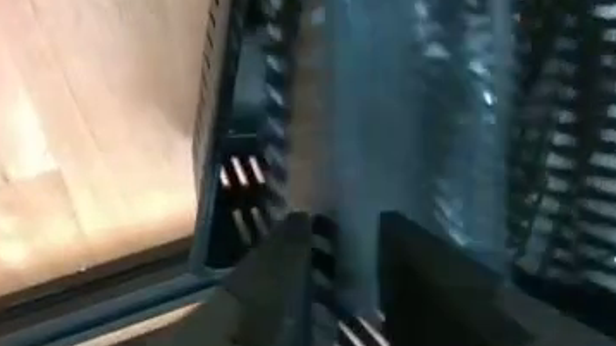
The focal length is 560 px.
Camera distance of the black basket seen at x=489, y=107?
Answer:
Around 6.4 inches
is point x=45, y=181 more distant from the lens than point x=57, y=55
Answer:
Yes
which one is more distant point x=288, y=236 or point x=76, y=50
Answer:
Point x=76, y=50
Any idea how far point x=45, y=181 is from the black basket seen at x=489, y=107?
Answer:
Around 5.8 inches
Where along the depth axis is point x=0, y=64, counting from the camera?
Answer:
Around 6.2 inches
